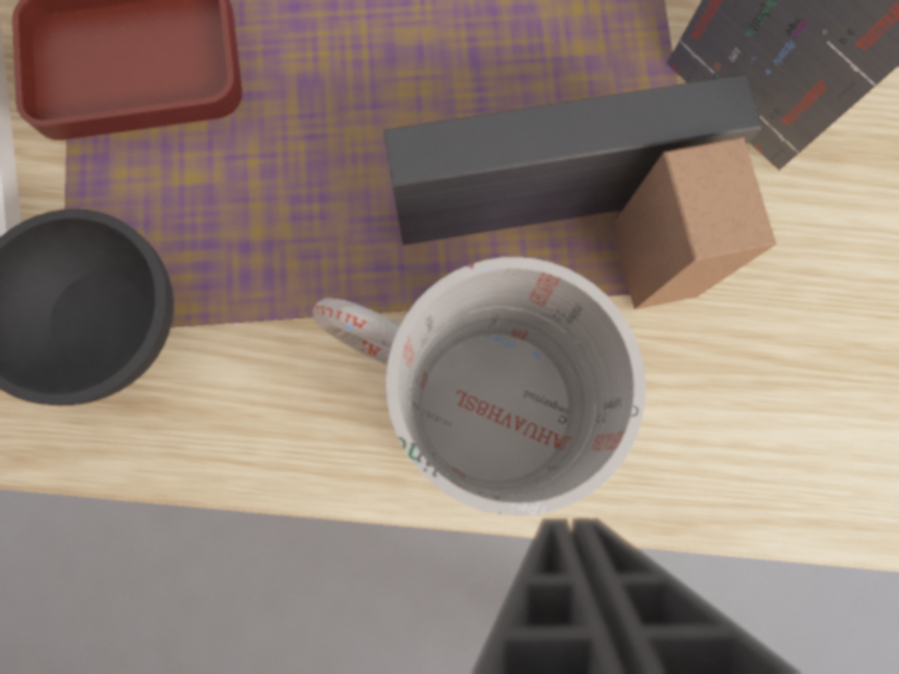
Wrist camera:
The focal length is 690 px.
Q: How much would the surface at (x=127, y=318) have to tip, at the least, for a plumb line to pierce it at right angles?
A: ~0 deg
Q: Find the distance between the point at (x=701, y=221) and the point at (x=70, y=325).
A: ~10.9 inches
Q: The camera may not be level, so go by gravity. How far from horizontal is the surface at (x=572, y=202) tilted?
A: ~90 deg
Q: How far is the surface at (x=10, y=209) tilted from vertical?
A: ~2 deg
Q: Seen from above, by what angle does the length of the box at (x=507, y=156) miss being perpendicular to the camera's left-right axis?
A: ~77 deg
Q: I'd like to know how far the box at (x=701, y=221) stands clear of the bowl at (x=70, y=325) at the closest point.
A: ~8.0 inches
